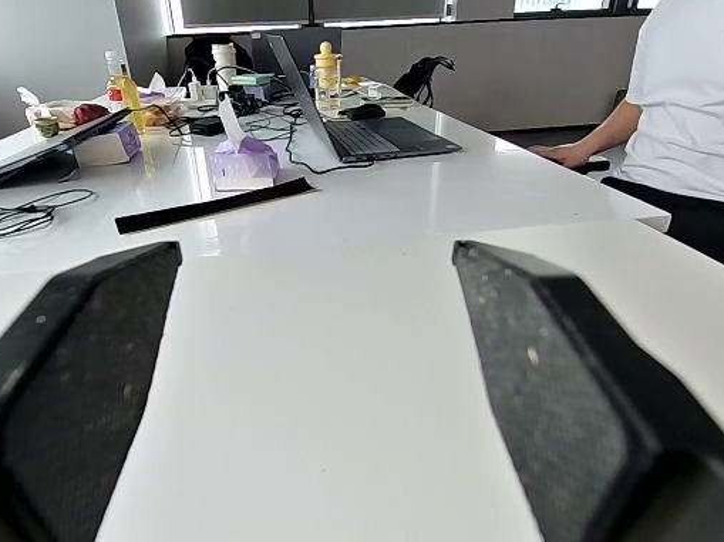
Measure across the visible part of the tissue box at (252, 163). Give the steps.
Actual size: about 10.3 cm
Endpoints: (211, 165), (277, 162)
Apparent size = sqrt((277 - 211)^2 + (165 - 162)^2) = 66 px
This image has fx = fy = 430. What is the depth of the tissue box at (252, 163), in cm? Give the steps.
Distance from the camera = focal length * actual size / apparent size = 430 * 10.3 / 66 = 67.1 cm
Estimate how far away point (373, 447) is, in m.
0.259
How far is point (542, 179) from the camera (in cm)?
72.6
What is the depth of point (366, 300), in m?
0.393
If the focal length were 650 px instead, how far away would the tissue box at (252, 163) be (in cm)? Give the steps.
Distance from the camera = focal length * actual size / apparent size = 650 * 10.3 / 66 = 101.4 cm
